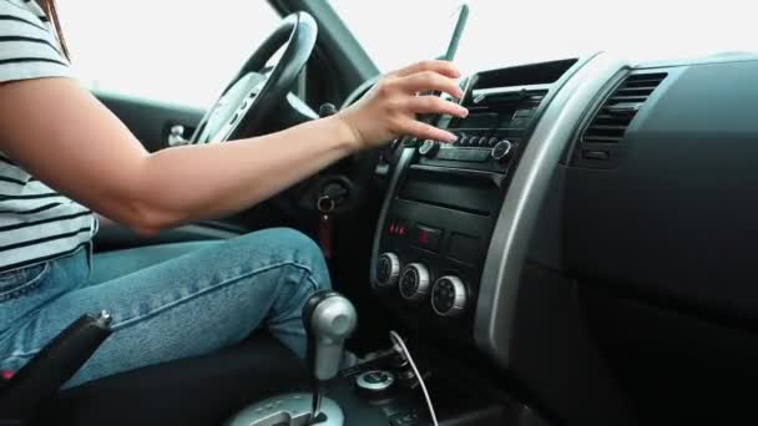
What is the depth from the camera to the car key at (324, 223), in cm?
116.5
